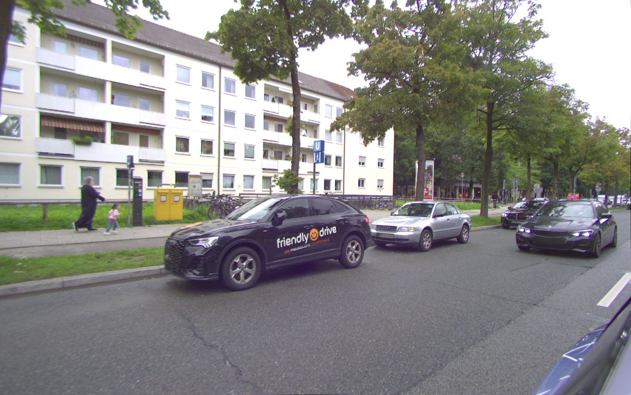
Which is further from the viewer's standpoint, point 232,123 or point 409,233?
point 232,123

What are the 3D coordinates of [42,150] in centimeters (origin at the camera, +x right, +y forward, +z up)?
(-1803, 2188, 279)

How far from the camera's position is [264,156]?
3372cm

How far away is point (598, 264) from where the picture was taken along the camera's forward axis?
7.36 metres

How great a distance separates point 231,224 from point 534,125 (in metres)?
17.4

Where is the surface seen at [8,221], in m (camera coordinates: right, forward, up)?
(-9.28, 10.00, -0.83)

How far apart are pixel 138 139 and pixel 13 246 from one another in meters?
21.4

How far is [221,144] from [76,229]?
2111cm

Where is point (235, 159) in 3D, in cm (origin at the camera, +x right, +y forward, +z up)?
(-727, 3144, 321)

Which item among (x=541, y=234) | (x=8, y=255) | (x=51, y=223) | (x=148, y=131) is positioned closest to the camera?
(x=8, y=255)

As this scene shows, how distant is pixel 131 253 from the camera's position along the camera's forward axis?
24.6 ft

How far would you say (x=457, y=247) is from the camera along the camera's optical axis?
388 inches

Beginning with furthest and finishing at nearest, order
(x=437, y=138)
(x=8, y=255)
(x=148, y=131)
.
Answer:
(x=437, y=138) → (x=148, y=131) → (x=8, y=255)

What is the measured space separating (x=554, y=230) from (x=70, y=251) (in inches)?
472

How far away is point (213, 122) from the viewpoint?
29.9 meters

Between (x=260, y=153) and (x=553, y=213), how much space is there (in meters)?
26.4

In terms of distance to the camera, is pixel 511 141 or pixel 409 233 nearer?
pixel 409 233

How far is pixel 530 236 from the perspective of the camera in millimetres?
8933

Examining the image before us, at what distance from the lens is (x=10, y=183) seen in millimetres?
20999

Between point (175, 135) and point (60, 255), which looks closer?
point (60, 255)

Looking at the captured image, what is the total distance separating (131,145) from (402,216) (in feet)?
76.2

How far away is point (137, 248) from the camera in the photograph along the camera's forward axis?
7.82m

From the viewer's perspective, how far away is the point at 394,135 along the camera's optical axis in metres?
48.7
